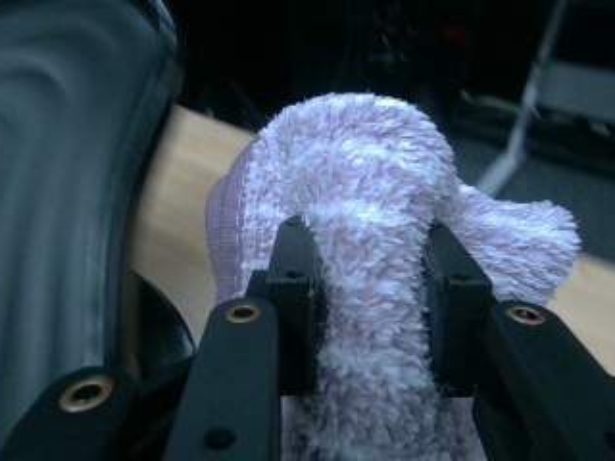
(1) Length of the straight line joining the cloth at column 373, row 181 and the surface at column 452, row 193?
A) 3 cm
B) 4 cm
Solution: A
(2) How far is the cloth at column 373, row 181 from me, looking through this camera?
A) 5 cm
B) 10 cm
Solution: B
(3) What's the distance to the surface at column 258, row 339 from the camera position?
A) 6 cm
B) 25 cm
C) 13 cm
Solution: A
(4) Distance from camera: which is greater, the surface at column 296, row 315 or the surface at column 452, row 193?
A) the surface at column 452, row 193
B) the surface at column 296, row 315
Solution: A
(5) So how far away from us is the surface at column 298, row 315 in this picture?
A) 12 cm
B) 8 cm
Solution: B
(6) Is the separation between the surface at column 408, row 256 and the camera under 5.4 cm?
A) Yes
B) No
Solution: B
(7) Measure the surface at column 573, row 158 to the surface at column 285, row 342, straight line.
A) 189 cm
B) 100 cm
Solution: A
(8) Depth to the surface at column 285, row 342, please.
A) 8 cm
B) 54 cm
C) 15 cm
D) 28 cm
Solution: A
